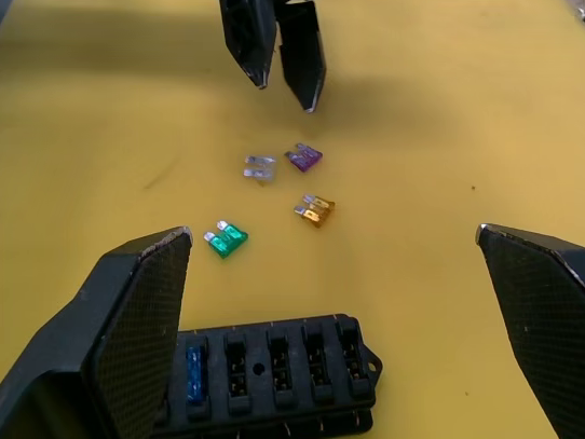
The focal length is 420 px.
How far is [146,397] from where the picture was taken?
2.95 inches

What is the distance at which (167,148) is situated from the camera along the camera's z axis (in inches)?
10.18

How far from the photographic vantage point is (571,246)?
7.8 cm

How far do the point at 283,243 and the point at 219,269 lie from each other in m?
0.038

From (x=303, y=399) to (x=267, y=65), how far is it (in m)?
0.159

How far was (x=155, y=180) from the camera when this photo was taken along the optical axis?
9.63 inches

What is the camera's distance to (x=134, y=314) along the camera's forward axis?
0.070 m

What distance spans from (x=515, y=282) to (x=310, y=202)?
0.165 m

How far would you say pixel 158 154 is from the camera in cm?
25.5

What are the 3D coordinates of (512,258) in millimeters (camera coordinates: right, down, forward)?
(47, 8, 90)

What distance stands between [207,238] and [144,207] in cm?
4.1

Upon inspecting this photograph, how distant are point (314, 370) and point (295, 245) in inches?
2.98

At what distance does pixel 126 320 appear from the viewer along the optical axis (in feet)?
0.219

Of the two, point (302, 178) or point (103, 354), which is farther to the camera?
point (302, 178)

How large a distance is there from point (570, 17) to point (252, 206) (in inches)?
17.46

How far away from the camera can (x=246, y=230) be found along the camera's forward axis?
0.770ft

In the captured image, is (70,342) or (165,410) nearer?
(70,342)

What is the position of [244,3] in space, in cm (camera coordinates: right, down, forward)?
(-2.5, -11.1, 21.3)

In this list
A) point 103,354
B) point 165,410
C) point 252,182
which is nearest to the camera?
point 103,354

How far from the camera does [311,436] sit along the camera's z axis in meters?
0.173

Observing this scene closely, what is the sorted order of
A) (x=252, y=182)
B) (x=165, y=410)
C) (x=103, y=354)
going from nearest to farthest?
(x=103, y=354), (x=165, y=410), (x=252, y=182)

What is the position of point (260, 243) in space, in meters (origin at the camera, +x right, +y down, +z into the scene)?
(-0.018, 0.013, 0.232)

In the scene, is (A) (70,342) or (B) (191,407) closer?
(A) (70,342)
